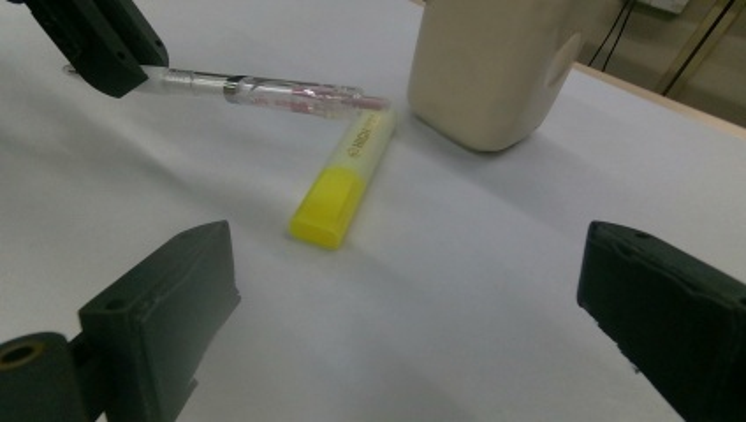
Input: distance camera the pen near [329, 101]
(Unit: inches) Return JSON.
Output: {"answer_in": 6.1}
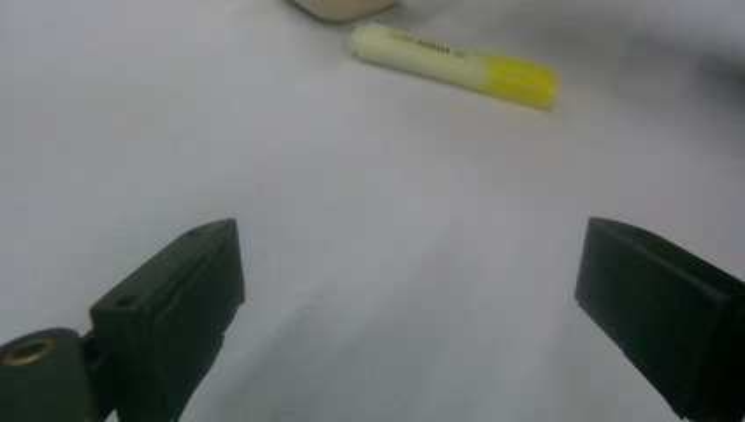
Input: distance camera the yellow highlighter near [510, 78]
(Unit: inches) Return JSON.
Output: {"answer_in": 8.3}
